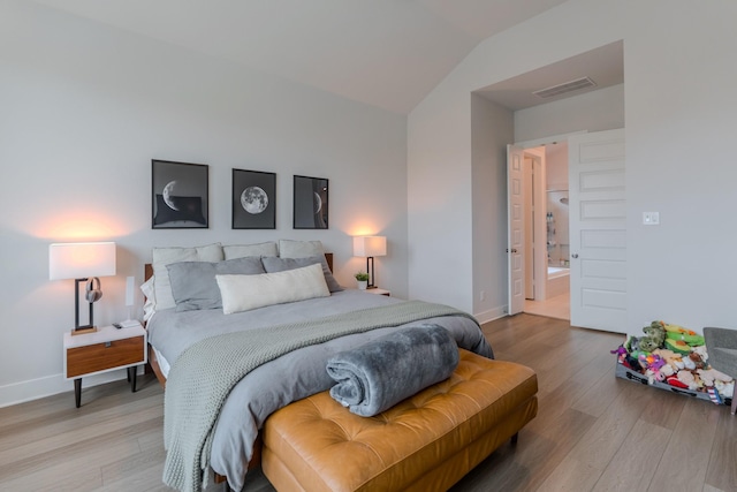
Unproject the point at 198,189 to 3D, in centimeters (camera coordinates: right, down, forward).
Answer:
(-157, -52, 320)

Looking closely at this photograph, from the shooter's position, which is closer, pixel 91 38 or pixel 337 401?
pixel 337 401

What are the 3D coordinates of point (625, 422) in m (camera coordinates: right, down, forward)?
(1.60, 1.09, 2.14)

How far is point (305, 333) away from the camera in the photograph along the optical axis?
1884mm

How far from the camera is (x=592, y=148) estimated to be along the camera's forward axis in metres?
4.05

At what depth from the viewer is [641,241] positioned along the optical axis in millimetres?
3033

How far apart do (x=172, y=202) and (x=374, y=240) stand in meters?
2.16

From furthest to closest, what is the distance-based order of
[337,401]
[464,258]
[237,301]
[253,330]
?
[464,258], [237,301], [253,330], [337,401]

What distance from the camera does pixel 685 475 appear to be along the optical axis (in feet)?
5.49

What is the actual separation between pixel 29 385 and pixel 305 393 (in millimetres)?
2428

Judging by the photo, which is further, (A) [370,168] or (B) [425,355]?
(A) [370,168]

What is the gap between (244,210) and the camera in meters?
3.48

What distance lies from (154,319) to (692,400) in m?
3.86

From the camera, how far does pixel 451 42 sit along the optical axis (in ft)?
13.1

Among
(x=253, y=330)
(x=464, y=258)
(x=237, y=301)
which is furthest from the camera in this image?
(x=464, y=258)

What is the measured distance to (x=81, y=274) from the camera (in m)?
2.40

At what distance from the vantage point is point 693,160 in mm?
2768

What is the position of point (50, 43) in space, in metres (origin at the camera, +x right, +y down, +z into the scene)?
(-2.35, -1.49, 2.55)

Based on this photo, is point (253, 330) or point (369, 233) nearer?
point (253, 330)

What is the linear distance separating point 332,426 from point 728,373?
2442 millimetres

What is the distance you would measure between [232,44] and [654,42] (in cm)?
370

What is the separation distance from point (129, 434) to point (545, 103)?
5.46 metres

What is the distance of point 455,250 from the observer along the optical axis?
4.45 meters
